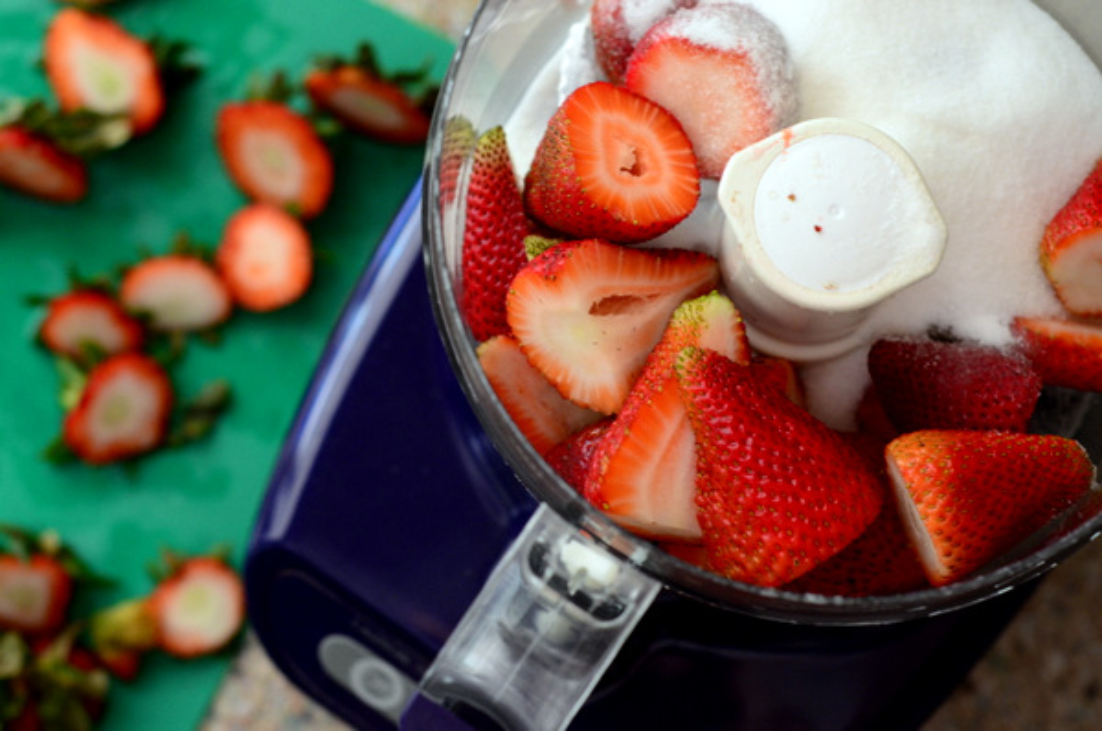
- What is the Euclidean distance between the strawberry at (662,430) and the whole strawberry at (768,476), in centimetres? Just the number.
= 1.7
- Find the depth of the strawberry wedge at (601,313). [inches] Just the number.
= 11.5
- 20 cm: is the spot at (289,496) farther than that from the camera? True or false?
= True.
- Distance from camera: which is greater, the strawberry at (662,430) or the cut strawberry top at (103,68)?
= cut strawberry top
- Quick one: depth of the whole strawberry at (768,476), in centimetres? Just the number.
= 27.9
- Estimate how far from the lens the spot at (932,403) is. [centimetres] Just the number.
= 29.3
